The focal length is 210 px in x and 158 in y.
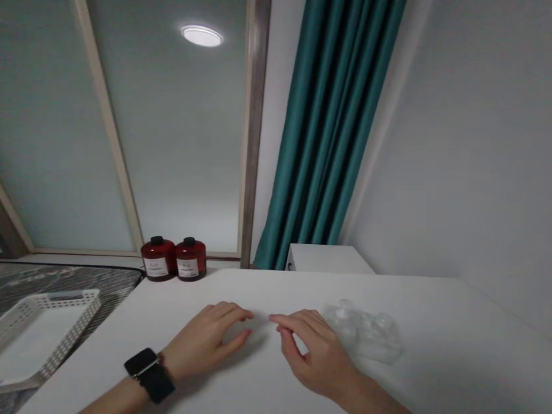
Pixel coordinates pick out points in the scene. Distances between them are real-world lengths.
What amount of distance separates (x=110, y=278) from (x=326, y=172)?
113.3cm

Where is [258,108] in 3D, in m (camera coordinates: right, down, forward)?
(-0.093, -0.678, 1.108)

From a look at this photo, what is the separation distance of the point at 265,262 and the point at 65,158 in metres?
1.613

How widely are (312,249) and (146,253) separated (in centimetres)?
82.3

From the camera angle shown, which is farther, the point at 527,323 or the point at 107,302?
the point at 107,302

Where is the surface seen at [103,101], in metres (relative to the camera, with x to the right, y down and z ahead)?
(-0.932, -0.759, 1.155)

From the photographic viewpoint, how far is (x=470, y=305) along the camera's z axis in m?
0.642

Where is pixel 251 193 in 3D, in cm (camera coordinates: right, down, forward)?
(-15.6, -10.9, 133.4)

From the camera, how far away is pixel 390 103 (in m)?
1.100

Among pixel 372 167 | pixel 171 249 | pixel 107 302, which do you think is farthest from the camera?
pixel 372 167

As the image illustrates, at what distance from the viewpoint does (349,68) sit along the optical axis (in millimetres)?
906

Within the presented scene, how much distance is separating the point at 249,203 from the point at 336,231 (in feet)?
2.019

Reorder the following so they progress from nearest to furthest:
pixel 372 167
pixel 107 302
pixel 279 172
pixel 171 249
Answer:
pixel 171 249 → pixel 107 302 → pixel 279 172 → pixel 372 167

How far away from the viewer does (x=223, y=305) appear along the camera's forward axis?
35.9 centimetres

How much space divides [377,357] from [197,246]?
48.5cm

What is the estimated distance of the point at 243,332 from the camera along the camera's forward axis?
0.323 meters

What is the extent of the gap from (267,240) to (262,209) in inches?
11.26

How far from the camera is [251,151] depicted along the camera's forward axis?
120.4 centimetres

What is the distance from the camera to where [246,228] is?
1.498 meters

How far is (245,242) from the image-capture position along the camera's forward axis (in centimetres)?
151.2

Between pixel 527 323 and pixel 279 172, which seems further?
pixel 279 172

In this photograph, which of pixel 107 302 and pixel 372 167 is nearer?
pixel 107 302

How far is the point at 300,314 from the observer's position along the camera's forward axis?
0.964 ft
